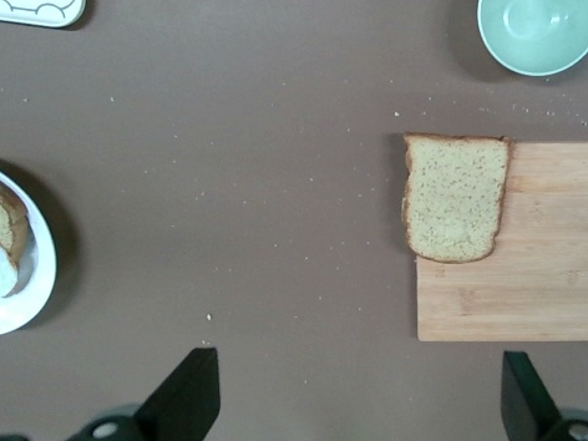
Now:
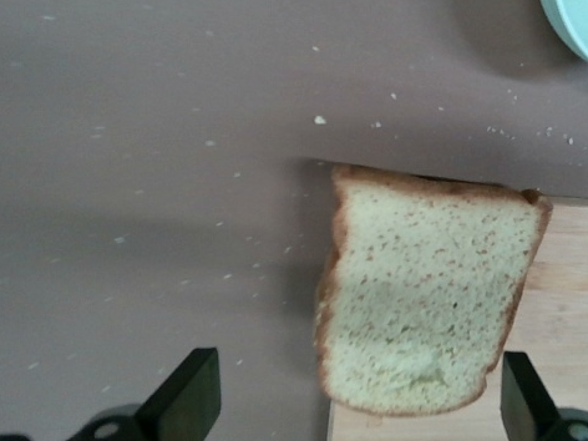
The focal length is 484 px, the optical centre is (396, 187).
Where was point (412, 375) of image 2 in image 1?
[454, 240]
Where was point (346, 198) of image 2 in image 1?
[410, 145]
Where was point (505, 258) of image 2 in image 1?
[492, 170]
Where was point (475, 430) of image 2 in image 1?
[499, 281]
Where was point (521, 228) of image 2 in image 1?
[498, 154]
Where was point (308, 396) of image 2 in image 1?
[404, 264]
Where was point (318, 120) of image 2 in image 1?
[396, 114]
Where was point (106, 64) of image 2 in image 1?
[305, 99]
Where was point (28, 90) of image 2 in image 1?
[275, 114]
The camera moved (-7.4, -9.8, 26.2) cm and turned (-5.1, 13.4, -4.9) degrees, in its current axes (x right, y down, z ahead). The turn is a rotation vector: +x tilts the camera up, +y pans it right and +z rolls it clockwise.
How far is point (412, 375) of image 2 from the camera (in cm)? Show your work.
Match in image 1: (454, 240)
Lens distortion: small
With the camera's turn undone = (454, 240) rotated by (5.1, -13.4, 4.9) degrees = (337, 196)
Parallax in y = 196 − 375 = -179 px
Pixels from centre = 196 − 187 = 9 px
Depth = (focal length × move down − pixels from centre × move ahead) / parallax = (484 × (-9.8) − 9 × 26.2) / (-179) = (-4743.2 − 235.8) / (-179) = -4979 / (-179) = 27.8 cm
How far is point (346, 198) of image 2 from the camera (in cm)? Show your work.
Match in image 1: (410, 145)
Lens distortion: small
With the camera's turn undone = (410, 145) rotated by (5.1, -13.4, 4.9) degrees = (301, 96)
Parallax in y = 96 − 198 = -102 px
Pixels from centre = 96 − 187 = -91 px
Depth = (focal length × move down − pixels from centre × move ahead) / parallax = (484 × (-9.8) − (-91) × 26.2) / (-102) = (-4743.2 − (-2384.2)) / (-102) = -2359 / (-102) = 23.1 cm
